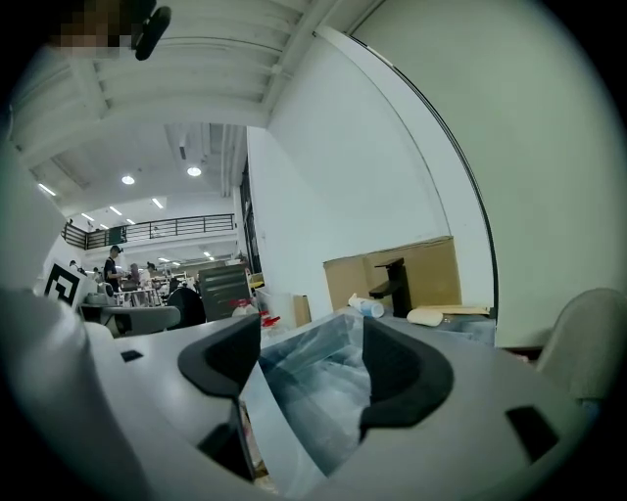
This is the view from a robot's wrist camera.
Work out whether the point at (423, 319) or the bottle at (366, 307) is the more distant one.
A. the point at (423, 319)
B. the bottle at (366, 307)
B.
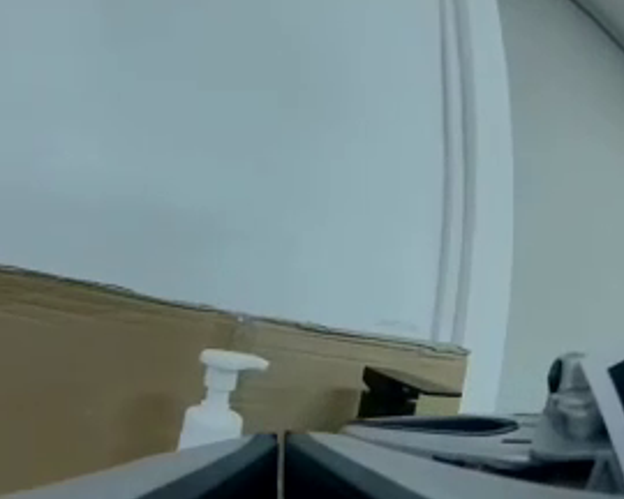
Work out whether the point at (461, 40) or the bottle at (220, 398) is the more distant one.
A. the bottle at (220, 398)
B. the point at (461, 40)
B.
